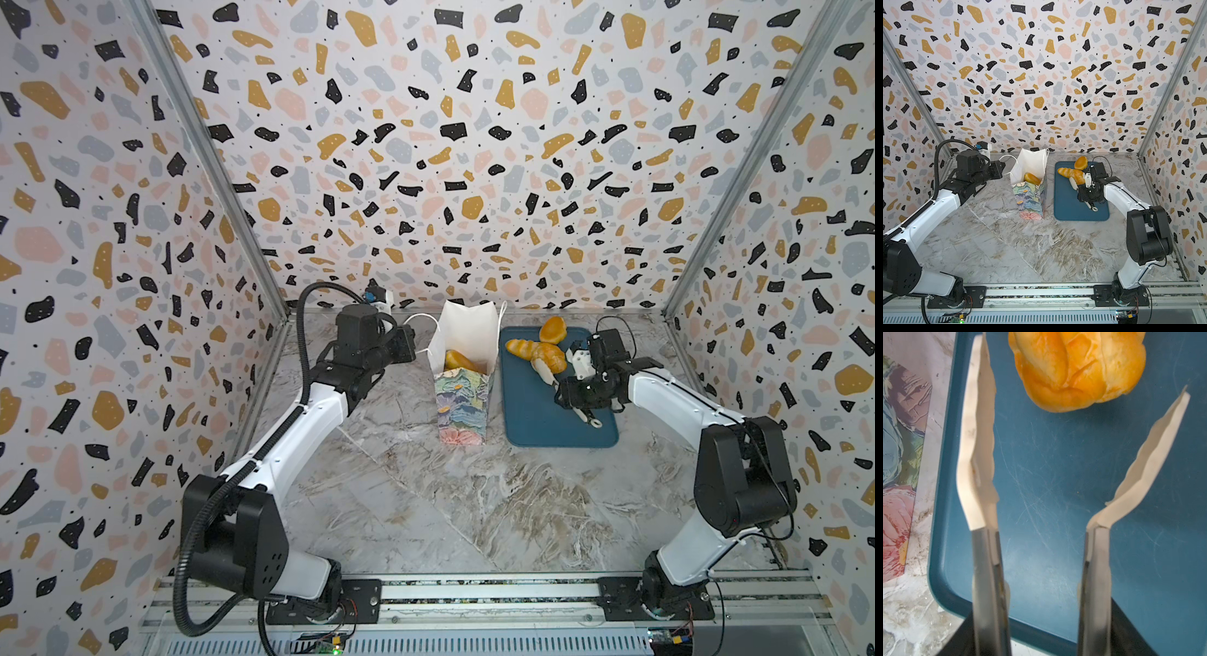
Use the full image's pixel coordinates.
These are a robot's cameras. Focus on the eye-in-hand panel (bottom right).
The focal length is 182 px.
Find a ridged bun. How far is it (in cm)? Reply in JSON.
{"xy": [1077, 368], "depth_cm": 11.7}
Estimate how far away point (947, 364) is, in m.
0.195
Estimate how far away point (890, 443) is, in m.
0.172
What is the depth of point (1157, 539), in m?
0.146
